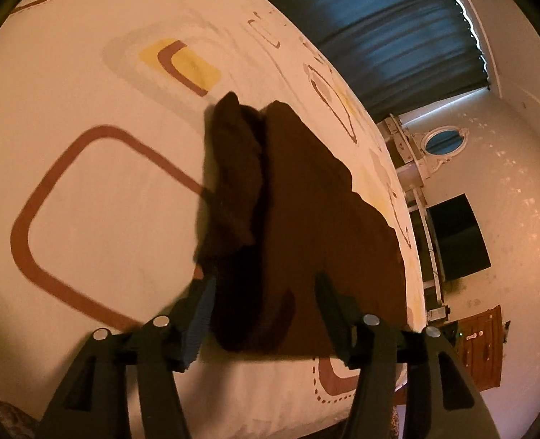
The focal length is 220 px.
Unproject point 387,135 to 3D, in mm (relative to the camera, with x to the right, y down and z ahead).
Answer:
(1572, -1119, 2468)

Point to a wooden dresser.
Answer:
(480, 344)

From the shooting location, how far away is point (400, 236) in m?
0.616

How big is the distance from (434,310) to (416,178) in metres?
1.467

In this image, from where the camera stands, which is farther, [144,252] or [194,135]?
[194,135]

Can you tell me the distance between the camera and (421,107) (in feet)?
7.861

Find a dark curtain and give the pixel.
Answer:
(390, 34)

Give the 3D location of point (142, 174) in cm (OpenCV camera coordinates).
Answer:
(-7.1, -2.5, 10.7)

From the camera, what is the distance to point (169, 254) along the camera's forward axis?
0.345 feet

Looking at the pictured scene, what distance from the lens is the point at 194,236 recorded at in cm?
12.0

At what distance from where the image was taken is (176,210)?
0.383 feet

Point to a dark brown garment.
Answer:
(300, 214)

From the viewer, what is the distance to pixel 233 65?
0.224 meters

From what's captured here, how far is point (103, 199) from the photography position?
0.281ft

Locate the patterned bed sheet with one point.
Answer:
[102, 214]

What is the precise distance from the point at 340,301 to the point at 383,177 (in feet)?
2.522

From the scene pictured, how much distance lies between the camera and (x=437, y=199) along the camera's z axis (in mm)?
1934

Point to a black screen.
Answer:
(458, 240)

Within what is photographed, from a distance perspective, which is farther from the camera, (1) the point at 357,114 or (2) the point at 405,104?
(2) the point at 405,104

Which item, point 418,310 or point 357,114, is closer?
point 418,310

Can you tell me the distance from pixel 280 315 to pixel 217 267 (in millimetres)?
50

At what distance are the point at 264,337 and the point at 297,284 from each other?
0.047 m
